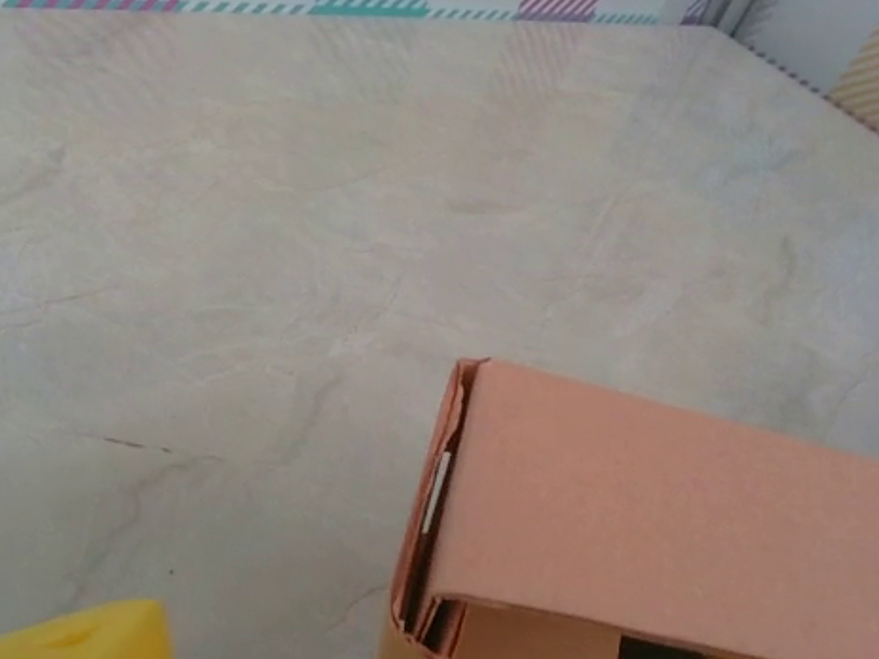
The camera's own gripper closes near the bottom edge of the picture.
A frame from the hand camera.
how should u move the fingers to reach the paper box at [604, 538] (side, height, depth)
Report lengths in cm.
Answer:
1.8 cm right, 2.9 cm up and 1.6 cm back.
